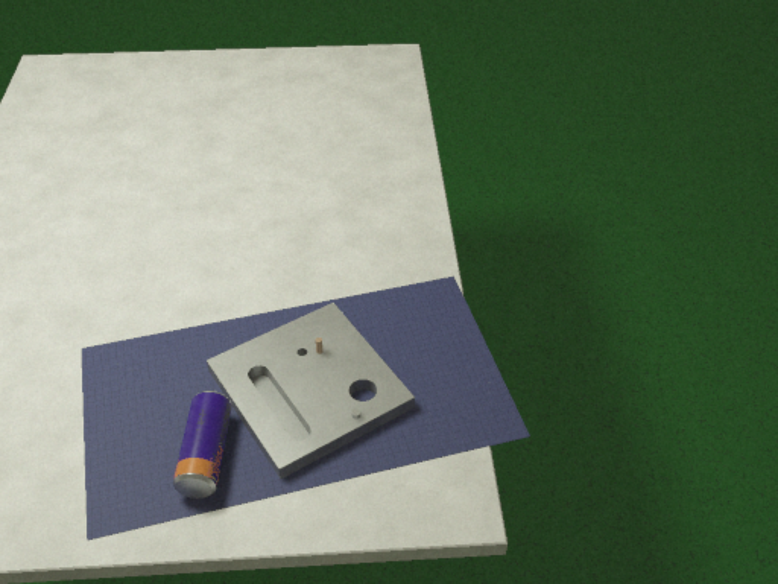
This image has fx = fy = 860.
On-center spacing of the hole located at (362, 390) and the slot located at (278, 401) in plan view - 0.11 m
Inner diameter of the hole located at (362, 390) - 0.04 m
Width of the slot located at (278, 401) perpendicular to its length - 0.03 m
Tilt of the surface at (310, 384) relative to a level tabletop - 0°
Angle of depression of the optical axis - 45°
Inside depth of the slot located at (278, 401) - 0.02 m
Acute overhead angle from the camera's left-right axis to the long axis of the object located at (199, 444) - 89°
